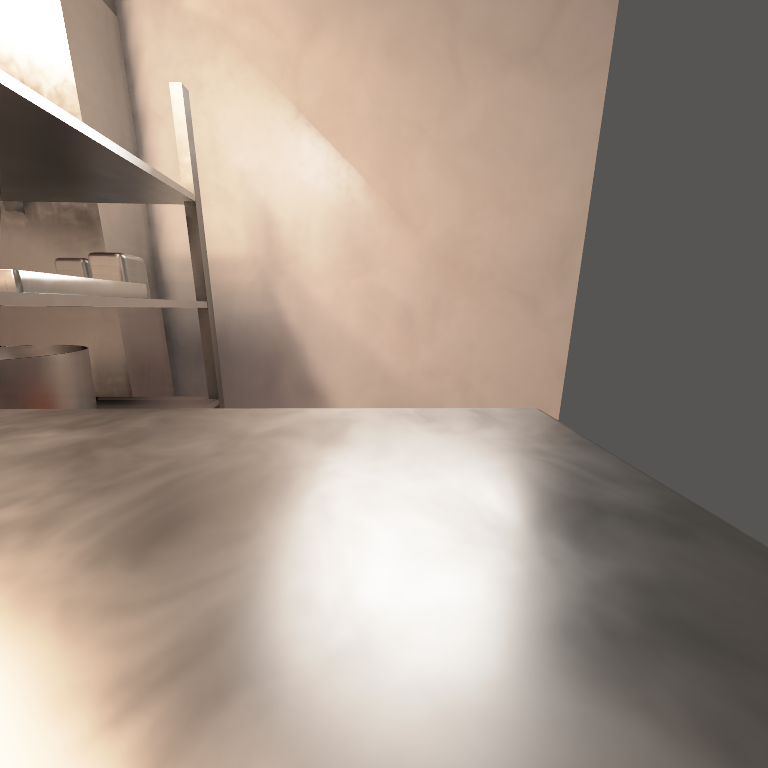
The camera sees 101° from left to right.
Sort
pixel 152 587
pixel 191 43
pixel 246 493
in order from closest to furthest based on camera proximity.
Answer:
pixel 152 587
pixel 246 493
pixel 191 43

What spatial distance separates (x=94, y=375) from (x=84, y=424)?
1652mm

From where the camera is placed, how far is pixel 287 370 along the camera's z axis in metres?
1.771

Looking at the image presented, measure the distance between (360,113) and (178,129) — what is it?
0.812 m

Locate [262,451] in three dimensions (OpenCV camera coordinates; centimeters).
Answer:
(-7.3, 4.0, 18.7)

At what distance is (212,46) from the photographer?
1419 mm

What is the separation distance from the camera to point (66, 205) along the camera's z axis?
1.281 metres

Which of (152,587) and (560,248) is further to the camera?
(560,248)

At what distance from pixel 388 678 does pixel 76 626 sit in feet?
0.275

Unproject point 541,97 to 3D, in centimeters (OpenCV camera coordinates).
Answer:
(75.8, -137.9, 150.8)

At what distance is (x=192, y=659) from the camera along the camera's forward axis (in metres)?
0.076

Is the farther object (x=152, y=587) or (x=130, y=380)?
(x=130, y=380)

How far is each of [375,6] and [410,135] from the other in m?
0.525

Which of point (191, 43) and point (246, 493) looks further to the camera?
point (191, 43)

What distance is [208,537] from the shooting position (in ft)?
0.382

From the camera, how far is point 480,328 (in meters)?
1.753

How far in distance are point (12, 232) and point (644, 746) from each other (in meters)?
2.131

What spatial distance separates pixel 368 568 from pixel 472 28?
219.1 centimetres

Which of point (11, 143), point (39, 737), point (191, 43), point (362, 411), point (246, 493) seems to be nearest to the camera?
point (39, 737)

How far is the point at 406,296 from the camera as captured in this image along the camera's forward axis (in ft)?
5.577

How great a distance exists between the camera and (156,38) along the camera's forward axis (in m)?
1.405

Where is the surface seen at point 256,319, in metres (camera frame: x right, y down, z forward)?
(-0.692, -0.350, 1.701)

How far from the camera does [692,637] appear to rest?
8.2 centimetres
